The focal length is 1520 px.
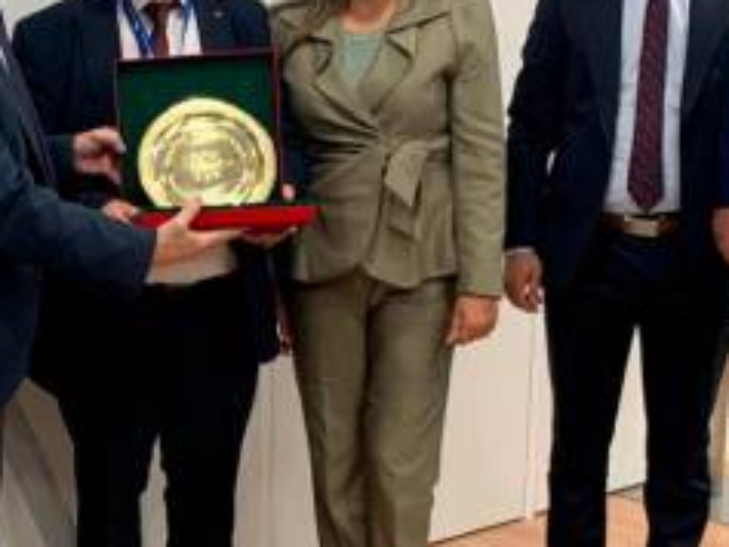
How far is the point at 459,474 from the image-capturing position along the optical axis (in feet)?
14.1

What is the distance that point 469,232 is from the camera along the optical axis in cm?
310

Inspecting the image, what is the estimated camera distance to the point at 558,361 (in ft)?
11.3

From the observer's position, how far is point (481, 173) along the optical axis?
121 inches

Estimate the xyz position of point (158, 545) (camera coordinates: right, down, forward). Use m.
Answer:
(-0.49, 0.65, 3.63)

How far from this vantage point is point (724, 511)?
4.56 meters

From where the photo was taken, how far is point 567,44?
3.29 m

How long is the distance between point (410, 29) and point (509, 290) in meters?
0.67

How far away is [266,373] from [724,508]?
1544 mm

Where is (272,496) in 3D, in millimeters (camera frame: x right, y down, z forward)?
(-234, 557, 3832)

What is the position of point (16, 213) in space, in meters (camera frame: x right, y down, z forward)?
(-0.57, -0.10, 2.44)

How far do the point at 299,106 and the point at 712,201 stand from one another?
85 centimetres

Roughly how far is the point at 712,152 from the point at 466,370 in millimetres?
1222

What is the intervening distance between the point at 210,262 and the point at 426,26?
0.63 meters

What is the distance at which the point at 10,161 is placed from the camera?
2460 mm

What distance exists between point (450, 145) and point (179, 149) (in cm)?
59

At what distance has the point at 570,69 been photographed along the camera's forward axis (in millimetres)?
3283

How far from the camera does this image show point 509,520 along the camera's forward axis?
4.47m
